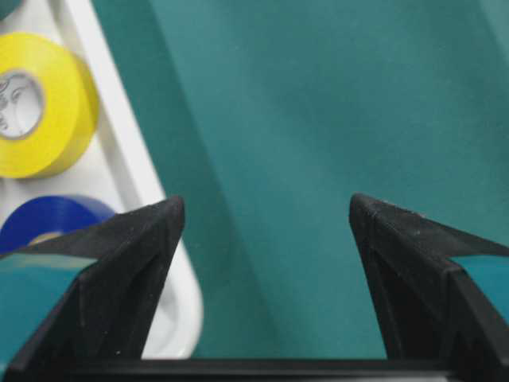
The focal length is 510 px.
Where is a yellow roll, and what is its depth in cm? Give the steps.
Position in the image: (48, 95)
Opposite edges: (49, 41), (49, 175)
Span in pixels = 175 - 41 = 134 px
True span ≈ 6.8 cm
Distance from the camera = focal length * true span / span in pixels = 510 * 6.8 / 134 = 25.9 cm
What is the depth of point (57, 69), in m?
0.254
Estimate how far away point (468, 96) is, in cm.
21.7
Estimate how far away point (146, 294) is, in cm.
14.4
